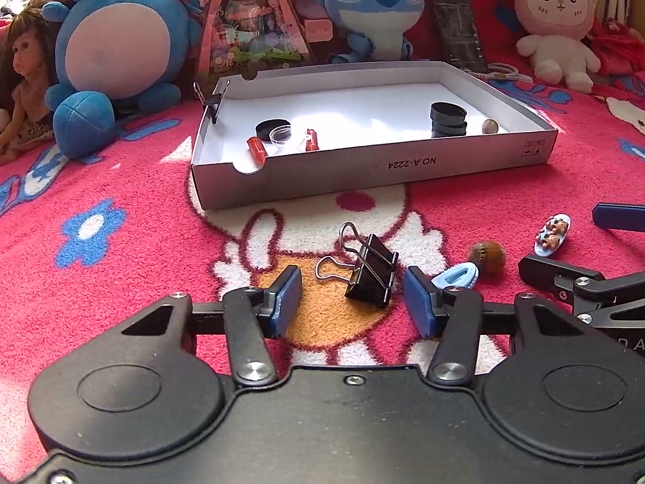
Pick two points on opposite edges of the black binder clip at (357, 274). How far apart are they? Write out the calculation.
True size ~ 3.4 cm
Edge pixels: (344, 295), (380, 240)
Size in the image = sqrt((380 - 344)**2 + (295 - 240)**2) = 66 px
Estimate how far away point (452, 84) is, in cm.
41.3
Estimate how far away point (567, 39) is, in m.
0.482
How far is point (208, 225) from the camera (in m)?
0.199
